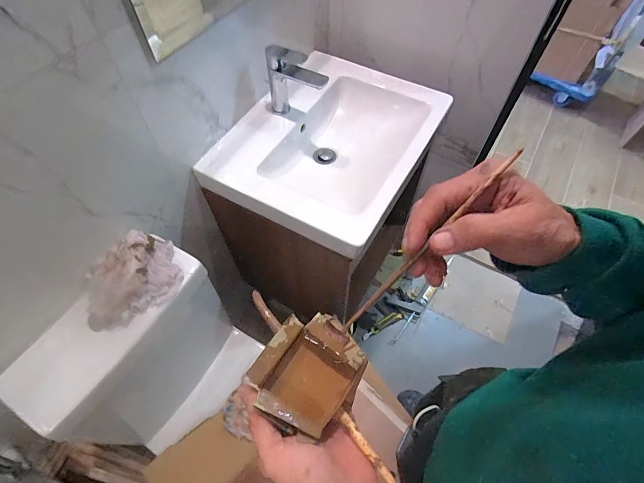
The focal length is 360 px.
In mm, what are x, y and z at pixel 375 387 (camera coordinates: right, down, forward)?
(129, 357, 872)

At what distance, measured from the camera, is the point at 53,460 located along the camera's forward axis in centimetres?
77.2

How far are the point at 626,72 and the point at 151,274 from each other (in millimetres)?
2748

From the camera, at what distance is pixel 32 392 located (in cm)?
63.4

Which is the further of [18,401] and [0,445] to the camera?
[0,445]

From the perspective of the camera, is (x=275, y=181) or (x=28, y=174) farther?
(x=275, y=181)

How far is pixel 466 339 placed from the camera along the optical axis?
149.6cm

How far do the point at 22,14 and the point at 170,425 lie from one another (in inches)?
37.73

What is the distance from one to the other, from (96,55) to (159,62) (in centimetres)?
11.4

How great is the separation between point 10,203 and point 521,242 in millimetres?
672

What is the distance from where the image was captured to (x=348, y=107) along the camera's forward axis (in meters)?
0.974

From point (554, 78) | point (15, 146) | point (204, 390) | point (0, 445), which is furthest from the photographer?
point (554, 78)

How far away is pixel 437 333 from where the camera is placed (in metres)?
1.516

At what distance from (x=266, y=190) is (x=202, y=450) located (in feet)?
1.969

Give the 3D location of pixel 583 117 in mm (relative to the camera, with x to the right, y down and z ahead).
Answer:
(1593, -753, 2183)

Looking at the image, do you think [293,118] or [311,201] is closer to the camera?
[311,201]

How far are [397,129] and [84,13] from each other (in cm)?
70.9

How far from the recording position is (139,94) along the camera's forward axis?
0.645m

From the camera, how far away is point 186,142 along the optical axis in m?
0.809

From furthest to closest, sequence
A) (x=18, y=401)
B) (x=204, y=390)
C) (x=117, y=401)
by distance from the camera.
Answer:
(x=204, y=390)
(x=117, y=401)
(x=18, y=401)

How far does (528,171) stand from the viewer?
2113 mm

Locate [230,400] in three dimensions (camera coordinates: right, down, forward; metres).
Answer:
(-0.216, 0.376, 0.849)

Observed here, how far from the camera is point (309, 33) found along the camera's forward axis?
1.025m
